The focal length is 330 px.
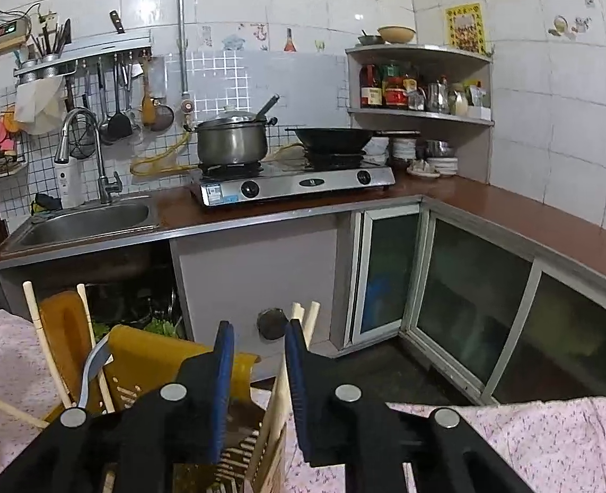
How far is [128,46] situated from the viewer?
950 mm

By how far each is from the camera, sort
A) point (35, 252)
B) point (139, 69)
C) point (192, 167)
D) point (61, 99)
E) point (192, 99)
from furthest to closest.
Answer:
1. point (192, 167)
2. point (192, 99)
3. point (139, 69)
4. point (61, 99)
5. point (35, 252)

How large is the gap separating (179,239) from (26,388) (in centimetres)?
62.7

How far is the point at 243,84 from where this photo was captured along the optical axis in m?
1.294

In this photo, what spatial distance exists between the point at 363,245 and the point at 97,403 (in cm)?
102.3

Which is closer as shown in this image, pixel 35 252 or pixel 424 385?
pixel 35 252

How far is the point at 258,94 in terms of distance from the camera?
1.340 m

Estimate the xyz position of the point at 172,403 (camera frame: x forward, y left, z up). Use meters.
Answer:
(0.070, 0.031, -0.039)

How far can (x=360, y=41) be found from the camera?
1396 millimetres

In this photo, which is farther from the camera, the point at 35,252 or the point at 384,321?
the point at 384,321

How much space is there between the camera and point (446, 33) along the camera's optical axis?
1383mm

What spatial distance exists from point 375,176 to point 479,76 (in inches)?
33.88

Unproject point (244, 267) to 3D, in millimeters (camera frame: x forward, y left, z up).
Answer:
(1027, 186, -67)

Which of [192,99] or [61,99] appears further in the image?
[192,99]

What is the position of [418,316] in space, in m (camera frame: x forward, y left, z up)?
(1.340, -0.505, -0.297)

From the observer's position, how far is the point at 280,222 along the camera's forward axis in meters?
1.031

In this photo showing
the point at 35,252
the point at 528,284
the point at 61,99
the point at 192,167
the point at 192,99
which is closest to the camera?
the point at 35,252

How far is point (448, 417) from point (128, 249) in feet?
3.208

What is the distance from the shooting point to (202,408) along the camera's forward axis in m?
0.073

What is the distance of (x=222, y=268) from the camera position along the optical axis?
989 millimetres

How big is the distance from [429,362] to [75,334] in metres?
1.364

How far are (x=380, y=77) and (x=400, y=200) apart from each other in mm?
734

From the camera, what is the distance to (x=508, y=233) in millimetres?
849
